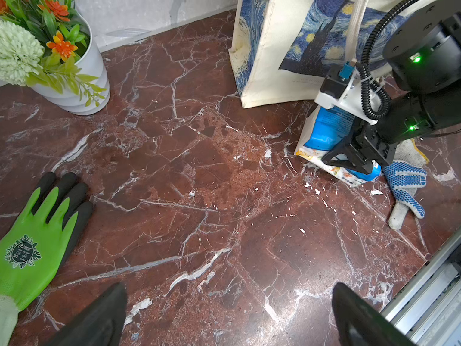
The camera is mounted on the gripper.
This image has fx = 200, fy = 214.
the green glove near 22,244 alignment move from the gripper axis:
Left by 31.0 cm and down by 12.8 cm.
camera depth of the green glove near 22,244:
30.0 cm.
